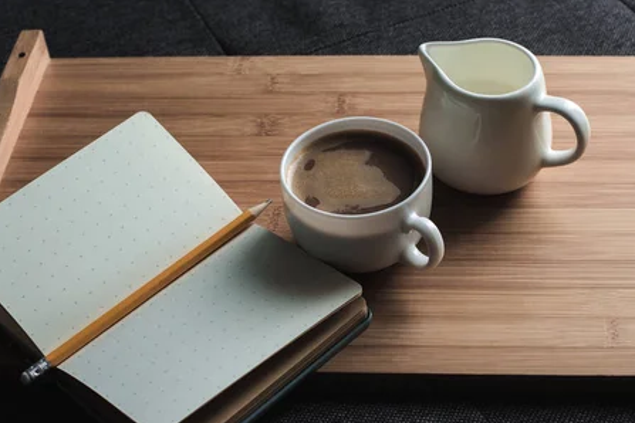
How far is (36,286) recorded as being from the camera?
2.65 feet

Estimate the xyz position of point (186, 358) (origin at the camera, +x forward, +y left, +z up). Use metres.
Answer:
(0.75, 0.10, -0.11)

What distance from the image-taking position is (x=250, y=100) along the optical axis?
3.33 feet

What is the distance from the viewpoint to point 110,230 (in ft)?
2.76

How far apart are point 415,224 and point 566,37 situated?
487 millimetres

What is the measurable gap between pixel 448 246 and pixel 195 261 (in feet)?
0.73

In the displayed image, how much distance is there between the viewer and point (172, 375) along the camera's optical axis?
744mm

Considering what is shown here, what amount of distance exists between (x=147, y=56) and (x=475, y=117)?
0.52m

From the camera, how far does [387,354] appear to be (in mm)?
800

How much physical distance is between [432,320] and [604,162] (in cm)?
25

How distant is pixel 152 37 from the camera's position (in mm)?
1242

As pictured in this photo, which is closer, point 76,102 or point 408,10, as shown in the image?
point 76,102

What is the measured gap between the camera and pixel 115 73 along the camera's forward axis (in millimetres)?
1070

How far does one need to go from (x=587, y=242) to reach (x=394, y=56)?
32 cm

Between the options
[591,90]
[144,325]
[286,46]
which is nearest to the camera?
[144,325]

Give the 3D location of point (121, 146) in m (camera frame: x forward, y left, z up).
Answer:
(0.89, 0.18, 0.06)

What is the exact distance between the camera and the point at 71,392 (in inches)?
31.1

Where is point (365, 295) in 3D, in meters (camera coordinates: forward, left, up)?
(0.84, -0.04, -0.07)

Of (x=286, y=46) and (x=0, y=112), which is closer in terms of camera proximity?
(x=0, y=112)

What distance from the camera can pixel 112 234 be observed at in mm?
838

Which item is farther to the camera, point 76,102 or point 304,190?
point 76,102

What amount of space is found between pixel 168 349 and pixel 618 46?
0.68 m

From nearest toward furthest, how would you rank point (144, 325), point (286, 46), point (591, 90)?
point (144, 325), point (591, 90), point (286, 46)
